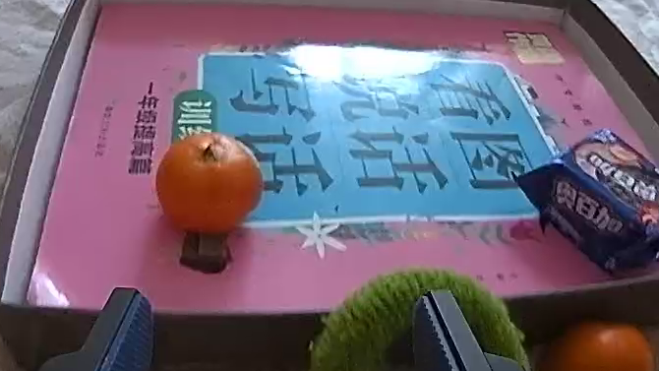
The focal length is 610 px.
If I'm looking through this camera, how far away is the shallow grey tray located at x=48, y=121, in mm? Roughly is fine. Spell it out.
two hundred thirty-six millimetres
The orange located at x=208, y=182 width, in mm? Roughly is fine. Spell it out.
thirty-eight millimetres
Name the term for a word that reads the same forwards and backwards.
A palindrome
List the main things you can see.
Pink book, tray, orange fruits, blue snack packet, small brown piece, fuzzy green object, gripper fingers
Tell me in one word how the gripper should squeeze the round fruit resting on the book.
Gently
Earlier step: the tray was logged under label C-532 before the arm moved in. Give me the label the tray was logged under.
The tray was logged under label C-532.
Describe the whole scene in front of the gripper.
A pink book with a blue panel and Chinese writing lies in a shallow tray, with an orange fruit, a small dark brown piece and a shiny blue snack packet on top. A fuzzy green object and another orange fruit are at the near edge. Two dark gripper fingers reach in from the bottom.
